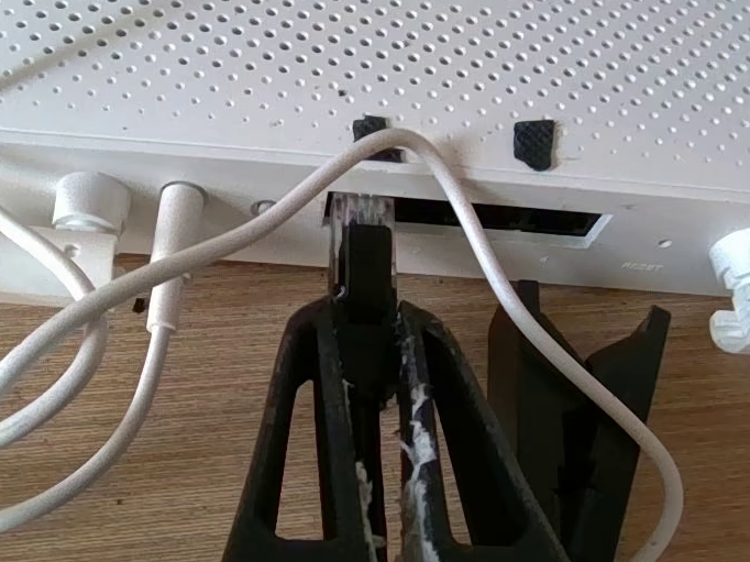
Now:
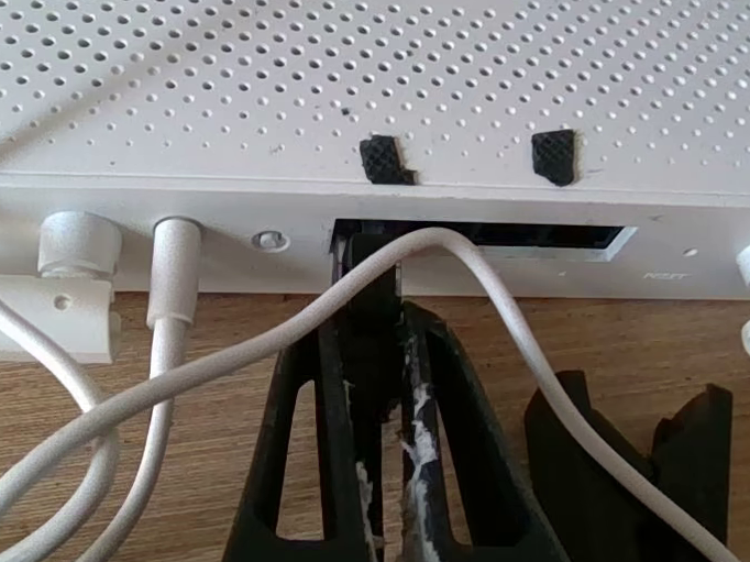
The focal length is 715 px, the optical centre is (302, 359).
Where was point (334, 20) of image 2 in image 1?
[337, 8]
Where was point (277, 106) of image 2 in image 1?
[279, 85]
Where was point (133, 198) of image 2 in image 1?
[143, 161]
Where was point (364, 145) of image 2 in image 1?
[357, 124]
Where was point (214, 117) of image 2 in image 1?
[221, 91]
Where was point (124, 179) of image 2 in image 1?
[135, 143]
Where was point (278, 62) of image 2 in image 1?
[283, 45]
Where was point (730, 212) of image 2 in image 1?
[701, 205]
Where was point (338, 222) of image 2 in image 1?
[330, 195]
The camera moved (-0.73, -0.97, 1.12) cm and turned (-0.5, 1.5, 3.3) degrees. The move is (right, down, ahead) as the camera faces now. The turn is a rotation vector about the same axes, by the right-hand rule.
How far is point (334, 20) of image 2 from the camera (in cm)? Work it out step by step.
Match in image 1: (337, 8)
Lens distortion: small
Corrected for the turn = (337, 8) rotated by (0.5, -1.5, -3.3) degrees = (298, 0)
Shift in x = 298 - 334 = -36 px
Pixels from centre = 298 - 302 = -4 px
Depth = (focal length × move right - pixels from centre × move ahead) / shift = (715 × (-0.73) - (-4) × 1.12) / (-36) = (-521.95 - (-4.48)) / (-36) = -517.47 / (-36) = 14.4 cm
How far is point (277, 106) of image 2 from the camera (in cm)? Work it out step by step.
Match in image 1: (279, 85)
Lens distortion: small
Corrected for the turn = (279, 85) rotated by (0.5, -1.5, -3.3) degrees = (244, 80)
Shift in x = 244 - 277 = -33 px
Pixels from centre = 244 - 302 = -58 px
Depth = (focal length × move right - pixels from centre × move ahead) / shift = (715 × (-0.73) - (-58) × 1.12) / (-33) = (-521.95 - (-64.96)) / (-33) = -456.99 / (-33) = 13.8 cm
